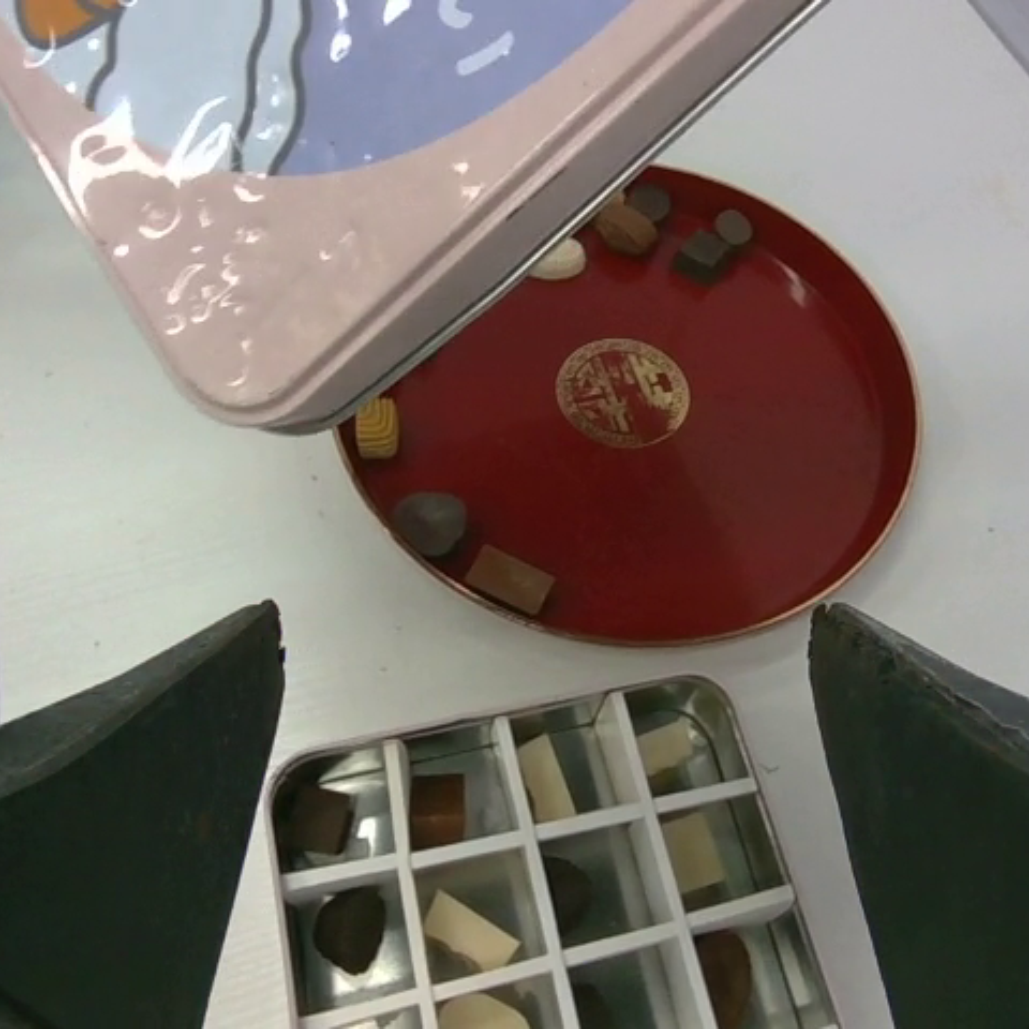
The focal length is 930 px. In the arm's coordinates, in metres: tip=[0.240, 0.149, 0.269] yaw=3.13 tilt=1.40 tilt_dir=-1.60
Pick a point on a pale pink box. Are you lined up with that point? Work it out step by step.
Pale pink box: at (326, 159)
Where the gripper would land if lowered straight down: (492, 849)
Gap right in the picture: about -0.036 m
Gap up in the picture: about 0.054 m
Picture right, in the arm's axes = (cos(yaw), sin(yaw)) = (cos(3.13), sin(3.13)) = (-1.000, 0.012)
Picture up, in the arm's axes = (-sin(yaw), cos(yaw)) = (-0.012, -1.000)
Move = gap right * picture right + gap up * picture up = -0.036 * (-1.000, 0.012) + 0.054 * (-0.012, -1.000) = (0.035, -0.054) m
Goal = tip + move = (0.240, 0.149) + (0.035, -0.054) = (0.275, 0.095) m
Length of the move = sqrt(0.035^2 + (-0.054)^2) = 0.064 m
Lined up (within 0.02 m)? 0.064 >= 0.02, so no
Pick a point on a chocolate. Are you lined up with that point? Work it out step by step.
Chocolate: at (352, 916)
Where the gripper would land if lowered straight down: (492, 849)
Gap right in the picture: about -0.049 m
Gap up in the picture: about -0.022 m
Picture right, in the arm's axes = (cos(yaw), sin(yaw)) = (cos(3.13), sin(3.13)) = (-1.000, 0.012)
Picture up, in the arm's axes = (-sin(yaw), cos(yaw)) = (-0.012, -1.000)
Move = gap right * picture right + gap up * picture up = -0.049 * (-1.000, 0.012) + (-0.022) * (-0.012, -1.000) = (0.049, 0.021) m
Goal = tip + move = (0.240, 0.149) + (0.049, 0.021) = (0.289, 0.170) m
Length of the move = sqrt(0.049^2 + 0.021^2) = 0.053 m
Lined up (within 0.02 m)? 0.053 >= 0.02, so no
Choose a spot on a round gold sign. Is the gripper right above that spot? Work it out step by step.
Round gold sign: at (622, 391)
Where the gripper would land if lowered straight down: (492, 849)
Gap right in the picture: about 0.063 m
Gap up in the picture: about 0.241 m
Picture right, in the arm's axes = (cos(yaw), sin(yaw)) = (cos(3.13), sin(3.13)) = (-1.000, 0.012)
Picture up, in the arm's axes = (-sin(yaw), cos(yaw)) = (-0.012, -1.000)
Move = gap right * picture right + gap up * picture up = 0.063 * (-1.000, 0.012) + 0.241 * (-0.012, -1.000) = (-0.066, -0.240) m
Goal = tip + move = (0.240, 0.149) + (-0.066, -0.240) = (0.174, -0.091) m
Length of the move = sqrt((-0.066)^2 + (-0.240)^2) = 0.249 m
Lined up (within 0.02 m)? 0.249 >= 0.02, so no
